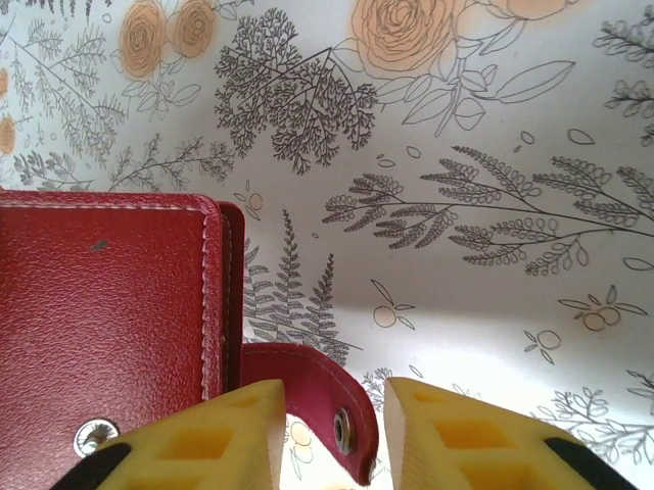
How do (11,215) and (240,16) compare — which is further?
(240,16)

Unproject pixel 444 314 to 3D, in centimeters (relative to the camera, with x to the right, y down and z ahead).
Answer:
(3.8, 2.3, 13.2)

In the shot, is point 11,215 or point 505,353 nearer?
point 11,215

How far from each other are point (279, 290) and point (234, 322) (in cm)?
7.3

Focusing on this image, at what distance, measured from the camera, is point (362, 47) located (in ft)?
0.46

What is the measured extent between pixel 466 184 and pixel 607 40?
51 millimetres

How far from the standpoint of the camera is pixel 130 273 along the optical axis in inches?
3.42

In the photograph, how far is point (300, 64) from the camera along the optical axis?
6.11 inches

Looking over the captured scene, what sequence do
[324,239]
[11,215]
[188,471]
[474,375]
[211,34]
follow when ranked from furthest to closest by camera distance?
1. [211,34]
2. [324,239]
3. [474,375]
4. [11,215]
5. [188,471]

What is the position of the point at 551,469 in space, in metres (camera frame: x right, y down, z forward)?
(0.031, 0.032, 0.056)

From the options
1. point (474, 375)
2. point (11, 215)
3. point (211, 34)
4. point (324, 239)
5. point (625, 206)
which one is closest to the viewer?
point (11, 215)

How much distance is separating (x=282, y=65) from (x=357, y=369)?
12.3 centimetres

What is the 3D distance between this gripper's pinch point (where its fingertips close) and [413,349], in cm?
5.3

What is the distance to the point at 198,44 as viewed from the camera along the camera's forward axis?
0.606 feet

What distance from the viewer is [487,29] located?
11.9cm

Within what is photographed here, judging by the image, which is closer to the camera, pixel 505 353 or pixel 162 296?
pixel 162 296

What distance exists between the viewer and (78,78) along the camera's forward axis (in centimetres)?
24.2

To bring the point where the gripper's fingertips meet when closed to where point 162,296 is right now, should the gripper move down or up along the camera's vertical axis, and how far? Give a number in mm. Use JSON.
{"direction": "up", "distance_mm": 24}

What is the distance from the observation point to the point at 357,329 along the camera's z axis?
150 millimetres

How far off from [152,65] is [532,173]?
0.618 ft

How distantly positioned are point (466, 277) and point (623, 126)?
5.8 cm

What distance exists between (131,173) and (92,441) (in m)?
0.16

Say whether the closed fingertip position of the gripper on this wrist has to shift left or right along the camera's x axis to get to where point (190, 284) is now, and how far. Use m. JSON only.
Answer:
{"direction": "left", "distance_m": 0.032}

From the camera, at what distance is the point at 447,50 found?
0.13 metres

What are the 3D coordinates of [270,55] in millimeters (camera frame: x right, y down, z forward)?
(-25, -78, 163)

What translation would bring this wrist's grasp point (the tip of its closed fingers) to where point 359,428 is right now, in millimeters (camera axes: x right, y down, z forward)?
(6, 9, 3)

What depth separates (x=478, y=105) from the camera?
122 mm
